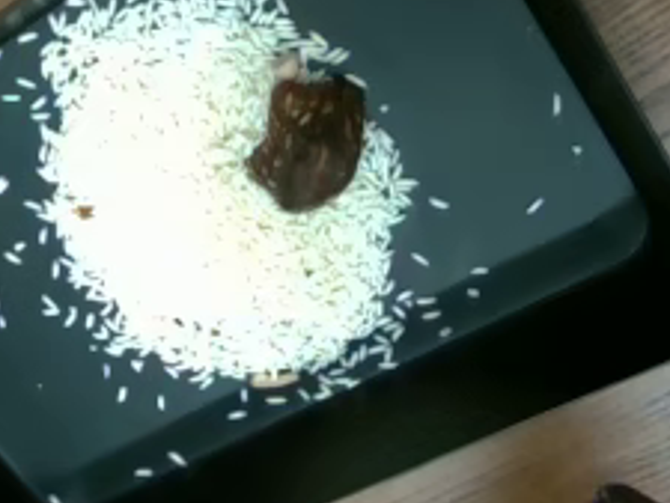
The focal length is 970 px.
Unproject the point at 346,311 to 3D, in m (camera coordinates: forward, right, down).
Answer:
(0.336, 0.003, 0.020)

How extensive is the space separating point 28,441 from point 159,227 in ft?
0.371

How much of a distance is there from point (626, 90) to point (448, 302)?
0.091m

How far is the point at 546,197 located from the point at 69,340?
0.557 ft

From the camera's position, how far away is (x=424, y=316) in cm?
33.8

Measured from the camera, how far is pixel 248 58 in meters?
0.292

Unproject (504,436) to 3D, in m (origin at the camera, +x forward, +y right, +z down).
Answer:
(0.366, 0.058, 0.065)

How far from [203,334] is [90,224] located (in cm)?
5.7

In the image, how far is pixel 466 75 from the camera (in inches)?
11.67

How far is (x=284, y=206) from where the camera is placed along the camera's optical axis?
11.87 inches

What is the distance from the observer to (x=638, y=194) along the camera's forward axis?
31.6 centimetres

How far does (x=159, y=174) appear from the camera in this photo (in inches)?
12.23

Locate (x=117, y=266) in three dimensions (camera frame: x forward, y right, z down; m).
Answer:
(0.328, -0.075, 0.005)

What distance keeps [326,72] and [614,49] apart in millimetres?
83

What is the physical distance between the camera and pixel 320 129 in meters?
0.289

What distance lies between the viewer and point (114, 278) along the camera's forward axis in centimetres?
33.0

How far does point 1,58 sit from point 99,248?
73 mm

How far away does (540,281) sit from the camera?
33.2 cm
